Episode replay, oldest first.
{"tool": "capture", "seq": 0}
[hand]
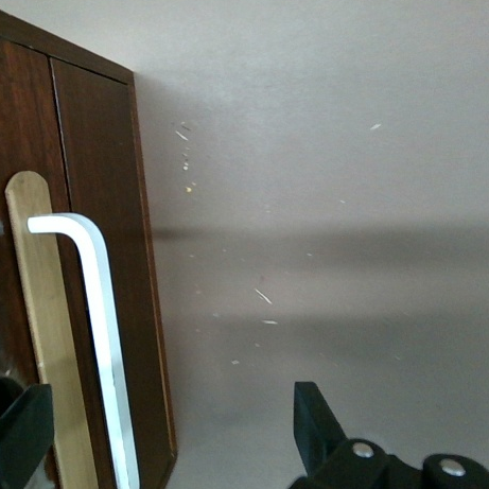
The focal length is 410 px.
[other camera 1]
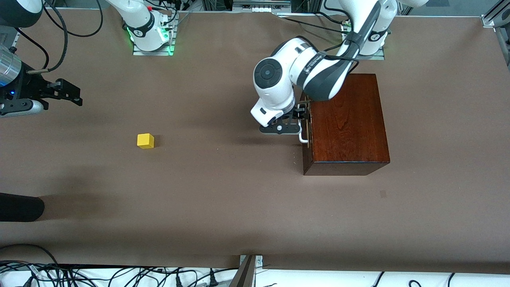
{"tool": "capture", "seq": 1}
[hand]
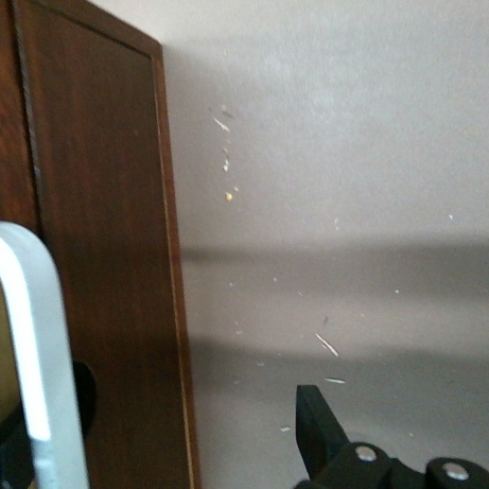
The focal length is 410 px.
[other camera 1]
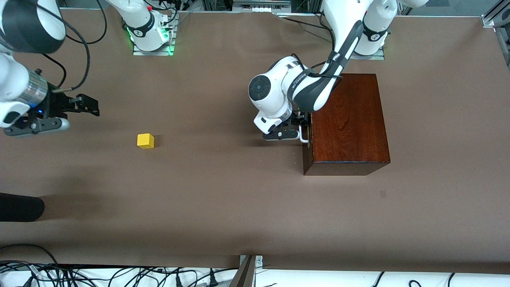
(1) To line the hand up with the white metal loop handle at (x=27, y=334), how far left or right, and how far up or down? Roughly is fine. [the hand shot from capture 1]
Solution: 3 centimetres to the left / 4 centimetres up
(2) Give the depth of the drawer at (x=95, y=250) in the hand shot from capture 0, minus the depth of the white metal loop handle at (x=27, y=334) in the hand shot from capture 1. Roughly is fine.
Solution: 7 centimetres
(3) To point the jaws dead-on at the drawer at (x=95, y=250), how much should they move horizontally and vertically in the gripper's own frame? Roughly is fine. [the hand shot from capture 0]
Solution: 3 centimetres to the left / 6 centimetres up
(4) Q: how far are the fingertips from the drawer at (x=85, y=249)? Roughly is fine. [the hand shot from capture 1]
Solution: Around 7 centimetres
